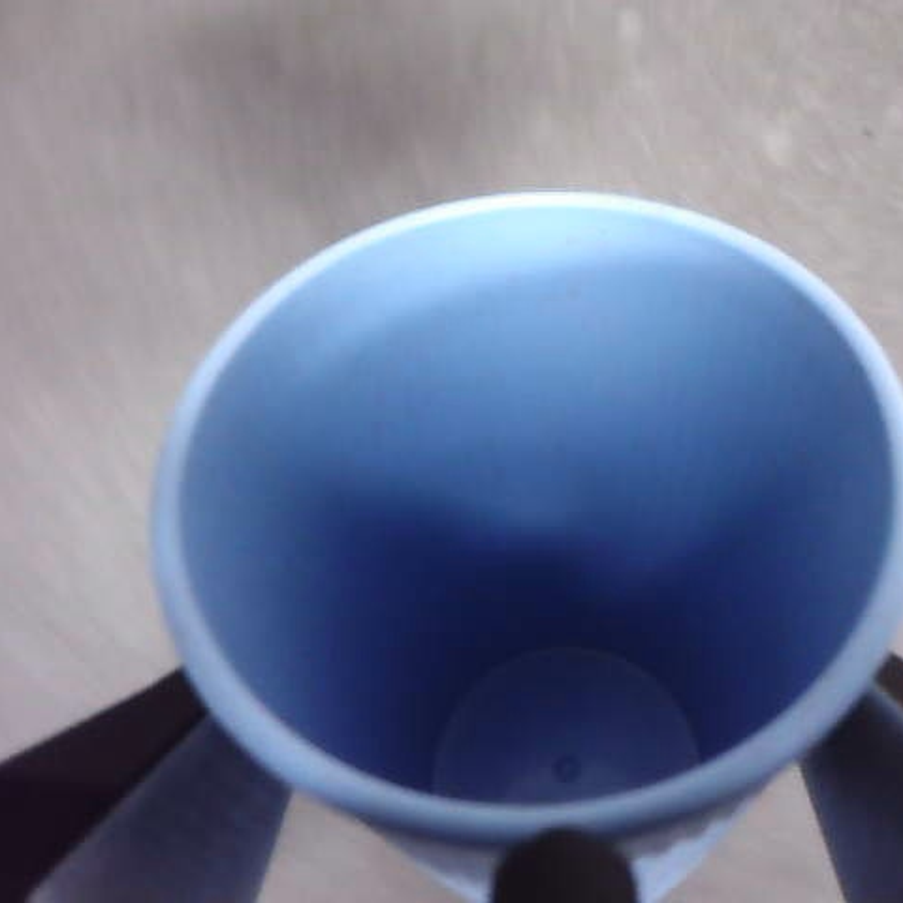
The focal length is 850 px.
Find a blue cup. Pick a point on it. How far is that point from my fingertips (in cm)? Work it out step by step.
Where the fingertips would meet: at (550, 612), depth ≈ 13.4 cm
Blue cup: at (538, 525), depth ≈ 14.2 cm
Ahead = object depth − fingertip depth = 14.2 − 13.4 = 0.8 cm
Right of the fingertips ≈ -0.2 cm
Down from the fingertips ≈ -1.3 cm
Total distance = √(ahead² + right² + down²) = √(0.8² + (-0.2)² + (-1.3)²) = 1.5 cm
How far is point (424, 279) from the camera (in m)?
0.104
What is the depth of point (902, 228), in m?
0.366
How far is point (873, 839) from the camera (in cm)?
10.0
